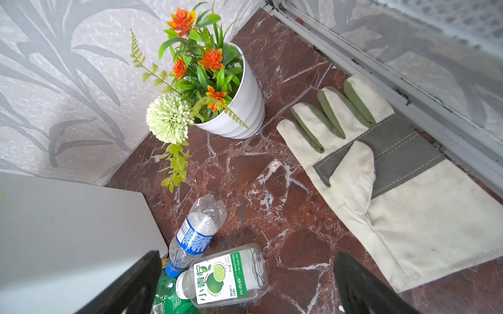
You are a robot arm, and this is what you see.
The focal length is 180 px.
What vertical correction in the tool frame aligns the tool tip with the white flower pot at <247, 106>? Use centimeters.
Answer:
up by 3.4 centimeters
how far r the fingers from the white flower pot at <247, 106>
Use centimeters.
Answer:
20.7 centimeters
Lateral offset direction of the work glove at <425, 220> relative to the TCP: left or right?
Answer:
right
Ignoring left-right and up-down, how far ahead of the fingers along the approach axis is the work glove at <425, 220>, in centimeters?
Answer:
8.3 centimeters
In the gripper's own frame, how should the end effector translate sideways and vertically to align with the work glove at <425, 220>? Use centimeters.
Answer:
right by 20.4 centimeters; down by 6.0 centimeters
